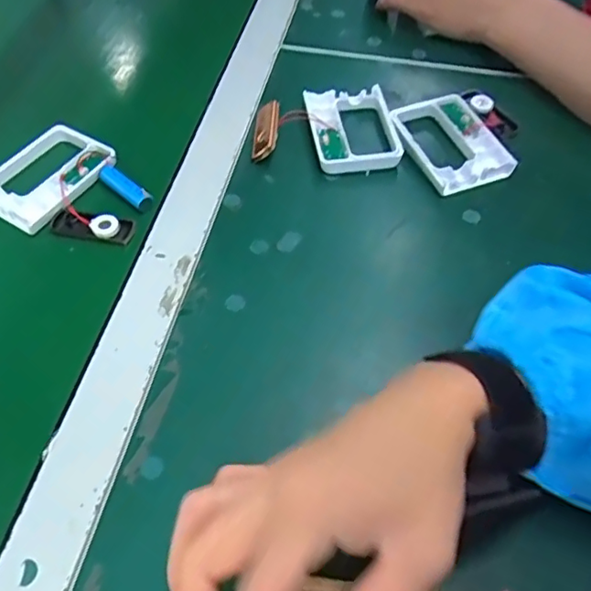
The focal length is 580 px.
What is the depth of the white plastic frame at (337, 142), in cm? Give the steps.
Edges: (333, 89), (354, 173)
Physical size ~ 7.3 cm
Size in the image = sqrt((354 - 333)**2 + (173 - 89)**2) = 87 px
Depth = focal length * physical size / size in the image = 580 * 7.3 / 87 = 48.7 cm
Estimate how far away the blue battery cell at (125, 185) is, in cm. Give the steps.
Edges: (101, 169), (149, 206)
Physical size ~ 4.7 cm
Size in the image = sqrt((149 - 101)**2 + (206 - 169)**2) = 61 px
Depth = focal length * physical size / size in the image = 580 * 4.7 / 61 = 44.7 cm
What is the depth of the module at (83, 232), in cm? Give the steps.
Edges: (52, 221), (134, 233)
Physical size ~ 6.2 cm
Size in the image = sqrt((134 - 52)**2 + (233 - 221)**2) = 83 px
Depth = focal length * physical size / size in the image = 580 * 6.2 / 83 = 43.3 cm
